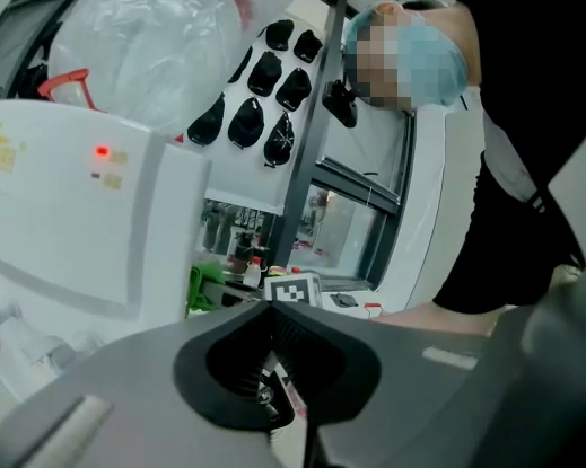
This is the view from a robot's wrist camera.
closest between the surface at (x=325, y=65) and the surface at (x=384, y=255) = The surface at (x=325, y=65)
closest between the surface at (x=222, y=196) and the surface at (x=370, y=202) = The surface at (x=222, y=196)
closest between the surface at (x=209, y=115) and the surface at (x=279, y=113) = The surface at (x=209, y=115)
